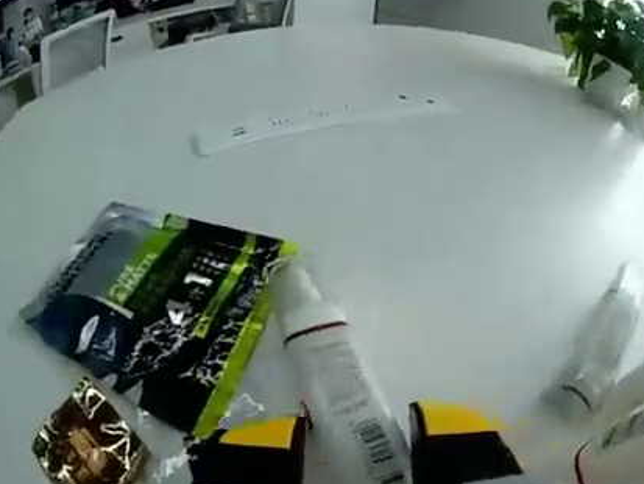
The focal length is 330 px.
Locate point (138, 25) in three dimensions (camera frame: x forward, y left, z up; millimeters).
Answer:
(1431, 1136, 1299)

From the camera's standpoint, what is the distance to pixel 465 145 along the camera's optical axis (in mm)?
287

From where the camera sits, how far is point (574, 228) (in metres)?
0.212

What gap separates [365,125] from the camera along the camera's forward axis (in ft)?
0.988

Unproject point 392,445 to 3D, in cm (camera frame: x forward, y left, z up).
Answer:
(9.5, -2.3, -7.0)

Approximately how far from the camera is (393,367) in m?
0.142

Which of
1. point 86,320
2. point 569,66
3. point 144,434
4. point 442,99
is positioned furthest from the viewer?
point 569,66

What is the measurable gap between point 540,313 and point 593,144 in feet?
1.217

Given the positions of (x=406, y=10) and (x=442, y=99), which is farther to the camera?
(x=406, y=10)

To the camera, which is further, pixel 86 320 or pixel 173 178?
pixel 173 178

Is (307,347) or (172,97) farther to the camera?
(172,97)

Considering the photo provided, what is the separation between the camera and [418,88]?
39.2 cm

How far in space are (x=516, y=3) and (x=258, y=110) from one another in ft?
8.475

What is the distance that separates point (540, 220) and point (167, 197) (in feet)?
0.939

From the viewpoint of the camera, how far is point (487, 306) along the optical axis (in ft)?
0.537

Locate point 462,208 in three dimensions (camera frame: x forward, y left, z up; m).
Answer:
(0.221, -0.100, 0.025)

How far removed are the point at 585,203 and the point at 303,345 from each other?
0.956 ft

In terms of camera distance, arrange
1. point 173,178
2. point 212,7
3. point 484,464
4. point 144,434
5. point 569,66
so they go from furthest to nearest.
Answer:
point 212,7 → point 569,66 → point 173,178 → point 144,434 → point 484,464

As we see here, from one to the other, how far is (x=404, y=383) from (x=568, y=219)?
206 millimetres

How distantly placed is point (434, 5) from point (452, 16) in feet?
0.804

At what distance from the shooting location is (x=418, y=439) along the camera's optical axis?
7.9 centimetres

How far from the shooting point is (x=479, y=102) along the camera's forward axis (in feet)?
1.240

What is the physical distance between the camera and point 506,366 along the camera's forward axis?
0.139 metres
